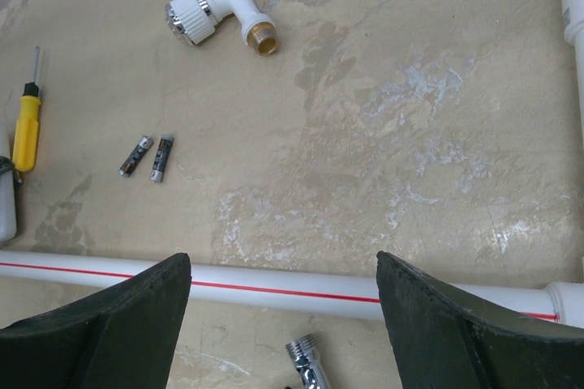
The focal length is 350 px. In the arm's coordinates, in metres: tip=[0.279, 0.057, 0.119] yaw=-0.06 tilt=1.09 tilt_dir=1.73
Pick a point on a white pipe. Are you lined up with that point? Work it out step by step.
White pipe: at (276, 284)
Where the gripper would land if lowered vertically: (341, 269)
Error right in the image: about -0.035 m
Error up in the image: about -0.010 m
Image right, in the arm's axes = (cos(yaw), sin(yaw)) = (cos(-0.06), sin(-0.06)) = (0.998, -0.060)
Image up, in the arm's axes = (-sin(yaw), cos(yaw)) = (0.060, 0.998)
Move = error right * image right + error up * image up = -0.035 * (0.998, -0.060) + (-0.010) * (0.060, 0.998) = (-0.036, -0.008) m
New position = tip + move = (0.279, 0.057) + (-0.036, -0.008) = (0.243, 0.049) m
Length of the move = sqrt((-0.036)^2 + (-0.008)^2) = 0.037 m
Lined up (within 0.02 m)? 0.037 >= 0.02, so no
